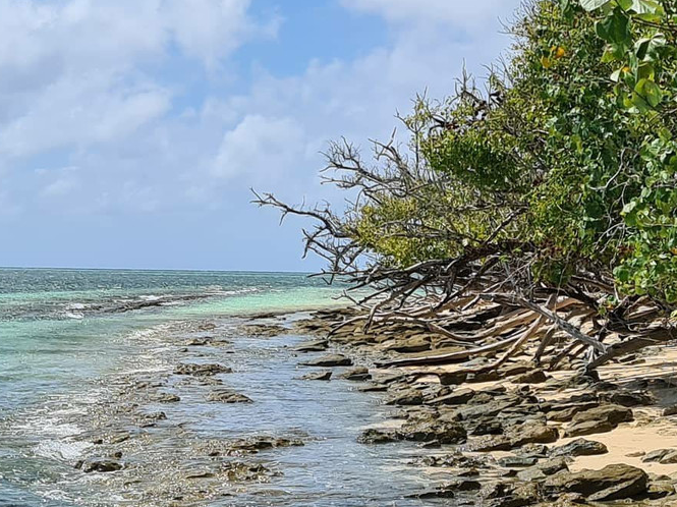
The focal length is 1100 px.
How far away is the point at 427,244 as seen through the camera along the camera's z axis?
26.5 m

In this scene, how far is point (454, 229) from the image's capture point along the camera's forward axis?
24.4 m

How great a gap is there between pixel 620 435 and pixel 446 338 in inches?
555

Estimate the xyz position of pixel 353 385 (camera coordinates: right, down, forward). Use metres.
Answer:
(0.33, 2.87, 23.82)

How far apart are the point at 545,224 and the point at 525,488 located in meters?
6.97

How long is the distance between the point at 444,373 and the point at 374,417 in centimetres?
390

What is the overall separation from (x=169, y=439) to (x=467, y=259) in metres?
9.91

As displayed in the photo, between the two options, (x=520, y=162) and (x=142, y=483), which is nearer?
(x=142, y=483)

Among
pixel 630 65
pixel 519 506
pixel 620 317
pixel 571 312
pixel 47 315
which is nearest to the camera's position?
pixel 630 65

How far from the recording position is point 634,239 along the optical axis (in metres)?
12.8

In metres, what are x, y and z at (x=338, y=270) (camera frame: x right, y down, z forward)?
(0.00, 0.45, 29.38)

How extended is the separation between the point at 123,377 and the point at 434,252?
801 cm

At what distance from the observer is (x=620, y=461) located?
529 inches

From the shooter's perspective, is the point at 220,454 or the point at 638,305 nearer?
the point at 220,454

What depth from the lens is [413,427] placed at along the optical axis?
54.5ft

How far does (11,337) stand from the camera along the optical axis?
40507 mm

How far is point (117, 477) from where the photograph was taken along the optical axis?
44.5 feet

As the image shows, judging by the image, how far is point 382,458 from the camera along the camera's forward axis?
14674 mm

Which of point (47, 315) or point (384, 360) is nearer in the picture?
point (384, 360)

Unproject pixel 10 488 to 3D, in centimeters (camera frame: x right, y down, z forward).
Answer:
(-395, 283, 1310)

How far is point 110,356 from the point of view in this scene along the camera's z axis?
3219 centimetres

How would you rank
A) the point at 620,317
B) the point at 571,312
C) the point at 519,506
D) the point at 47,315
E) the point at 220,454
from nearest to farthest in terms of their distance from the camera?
the point at 519,506 → the point at 220,454 → the point at 620,317 → the point at 571,312 → the point at 47,315

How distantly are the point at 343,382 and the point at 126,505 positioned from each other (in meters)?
12.8
